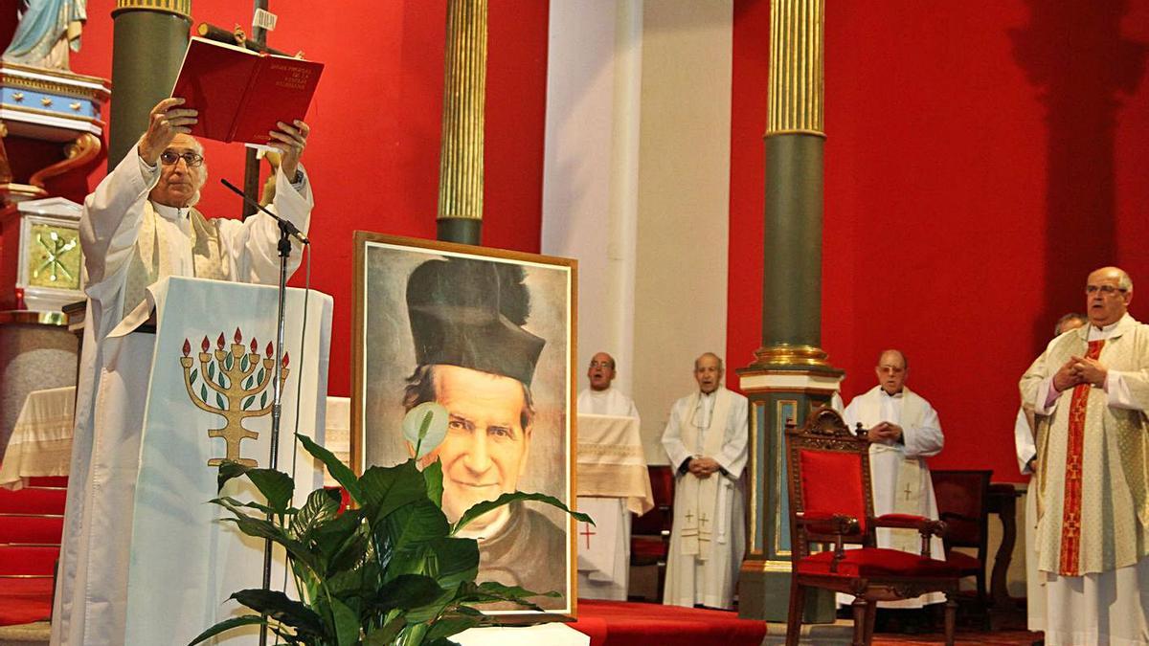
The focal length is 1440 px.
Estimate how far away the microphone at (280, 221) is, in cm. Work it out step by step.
Edges: (223, 179), (307, 245)
True size across the view ≈ 24.4 cm
Size in pixels = √((307 − 223)² + (245 − 179)²) = 107 px
Distance = focal length × true size / size in pixels = 1440 × 24.4 / 107 = 328.4 cm
